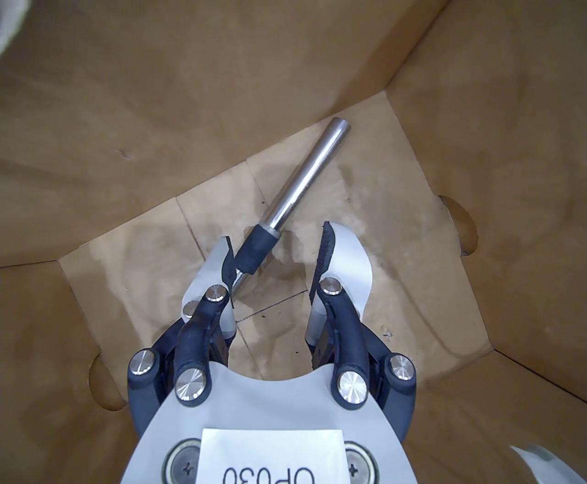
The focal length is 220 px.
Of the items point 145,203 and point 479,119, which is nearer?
point 479,119

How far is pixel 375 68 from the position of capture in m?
0.123

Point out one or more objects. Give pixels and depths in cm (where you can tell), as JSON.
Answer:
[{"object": "box", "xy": [115, 92]}, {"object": "rod", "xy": [305, 177], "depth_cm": 14.9}]

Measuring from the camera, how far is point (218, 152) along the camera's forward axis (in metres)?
0.133

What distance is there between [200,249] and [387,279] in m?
0.142

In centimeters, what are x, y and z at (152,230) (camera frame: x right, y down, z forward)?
(-9.6, -0.3, 16.3)

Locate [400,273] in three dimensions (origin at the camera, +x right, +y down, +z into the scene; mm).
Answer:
(90, 30, 161)

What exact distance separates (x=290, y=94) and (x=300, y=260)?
106 mm

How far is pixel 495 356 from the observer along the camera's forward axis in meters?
0.156

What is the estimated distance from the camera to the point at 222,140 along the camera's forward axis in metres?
0.122

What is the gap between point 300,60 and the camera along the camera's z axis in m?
0.090

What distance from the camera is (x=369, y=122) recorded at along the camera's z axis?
0.159 meters

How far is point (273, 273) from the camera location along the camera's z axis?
0.537ft

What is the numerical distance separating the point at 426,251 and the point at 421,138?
8.2 centimetres

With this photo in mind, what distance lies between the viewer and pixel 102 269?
16.4 cm

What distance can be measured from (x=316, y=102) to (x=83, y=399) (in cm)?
26.1

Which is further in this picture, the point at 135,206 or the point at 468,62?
the point at 135,206
